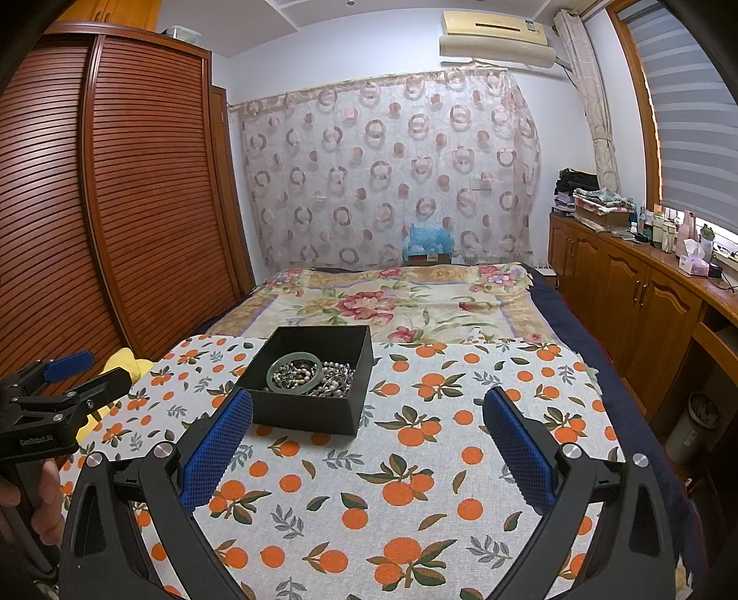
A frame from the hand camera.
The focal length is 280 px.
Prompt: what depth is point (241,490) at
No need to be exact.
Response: I'd say 0.21 meters.

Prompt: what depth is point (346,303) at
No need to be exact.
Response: I'd say 1.24 meters.

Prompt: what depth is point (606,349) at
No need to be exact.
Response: I'd say 1.17 meters.

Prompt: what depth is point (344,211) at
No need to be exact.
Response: I'd say 2.09 meters.

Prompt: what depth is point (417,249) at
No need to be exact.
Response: I'd say 2.05 meters.

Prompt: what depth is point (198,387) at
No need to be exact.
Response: I'd say 0.36 meters.

